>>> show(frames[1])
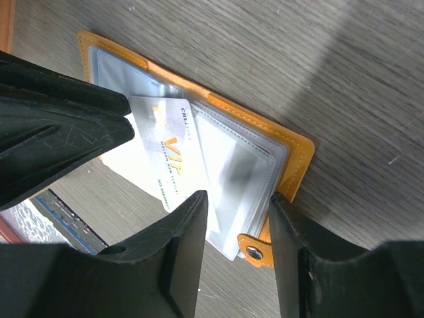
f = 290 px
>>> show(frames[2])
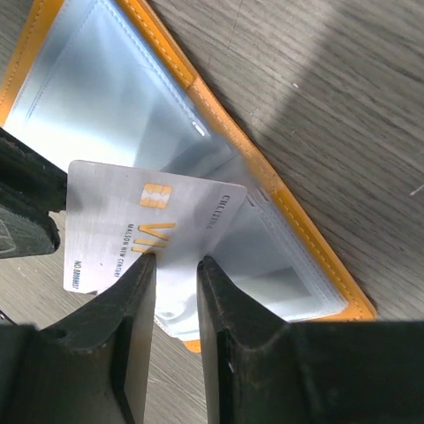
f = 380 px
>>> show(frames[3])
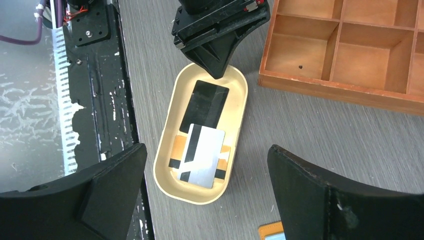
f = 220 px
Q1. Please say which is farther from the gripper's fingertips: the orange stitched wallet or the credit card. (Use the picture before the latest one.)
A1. The orange stitched wallet

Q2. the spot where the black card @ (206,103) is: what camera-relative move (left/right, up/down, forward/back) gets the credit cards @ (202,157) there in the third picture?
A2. Right 0.4 cm, up 8.1 cm and forward 1.5 cm

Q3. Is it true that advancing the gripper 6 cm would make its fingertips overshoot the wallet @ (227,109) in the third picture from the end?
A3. Yes

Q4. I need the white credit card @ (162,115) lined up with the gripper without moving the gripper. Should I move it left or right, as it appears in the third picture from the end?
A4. Right

